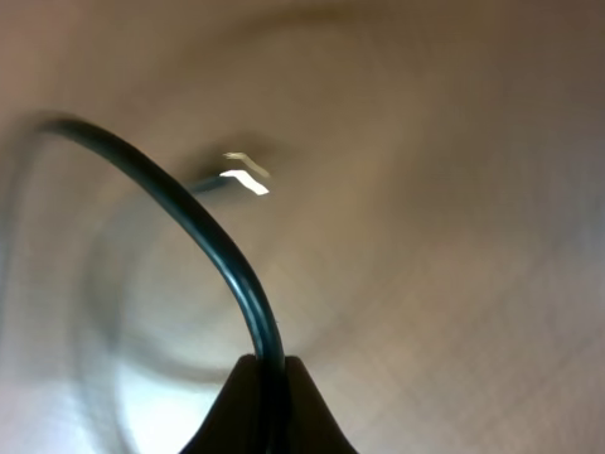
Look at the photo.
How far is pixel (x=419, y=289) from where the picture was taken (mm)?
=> 151 millimeters
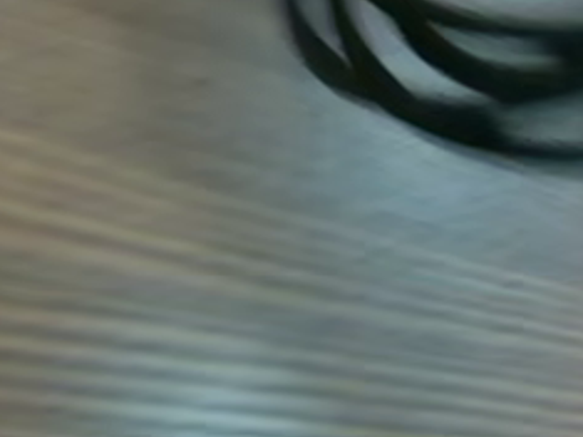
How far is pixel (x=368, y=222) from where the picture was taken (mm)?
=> 241 millimeters
